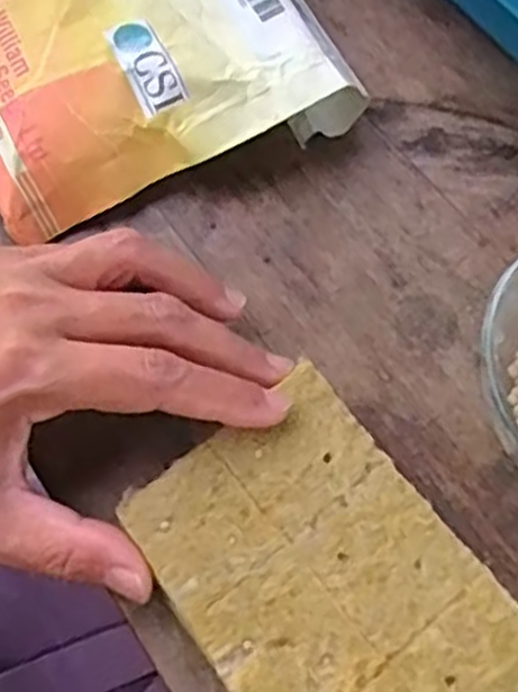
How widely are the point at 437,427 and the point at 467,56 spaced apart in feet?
0.512

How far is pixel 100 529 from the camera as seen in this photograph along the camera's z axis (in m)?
0.240

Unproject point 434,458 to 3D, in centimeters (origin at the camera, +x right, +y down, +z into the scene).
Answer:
(5.6, 3.6, 27.4)

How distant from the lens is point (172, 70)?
28.7 cm

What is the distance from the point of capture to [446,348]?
28.8cm

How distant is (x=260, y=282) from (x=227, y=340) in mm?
44

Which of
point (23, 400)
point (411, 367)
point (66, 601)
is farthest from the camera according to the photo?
point (66, 601)

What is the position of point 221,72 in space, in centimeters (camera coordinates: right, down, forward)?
(-1.3, -9.7, 28.8)

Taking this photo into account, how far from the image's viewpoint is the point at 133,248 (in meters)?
0.252

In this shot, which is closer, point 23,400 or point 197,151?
point 23,400

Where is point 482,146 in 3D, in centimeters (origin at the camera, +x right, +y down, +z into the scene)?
(8.5, -7.6, 31.8)

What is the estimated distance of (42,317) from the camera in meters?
0.236

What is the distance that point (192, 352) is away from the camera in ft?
0.810

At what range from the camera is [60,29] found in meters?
0.289

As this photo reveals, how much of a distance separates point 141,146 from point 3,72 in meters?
0.057

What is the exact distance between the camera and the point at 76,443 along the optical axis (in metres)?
0.266

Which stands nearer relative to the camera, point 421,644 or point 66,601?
point 421,644

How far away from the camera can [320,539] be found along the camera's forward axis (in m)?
0.240

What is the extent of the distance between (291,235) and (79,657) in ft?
1.030

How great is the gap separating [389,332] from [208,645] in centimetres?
12.0

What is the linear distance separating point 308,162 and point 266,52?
0.044 m

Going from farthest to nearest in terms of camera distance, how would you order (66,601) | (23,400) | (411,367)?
(66,601) → (411,367) → (23,400)

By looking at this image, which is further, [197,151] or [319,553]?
[197,151]
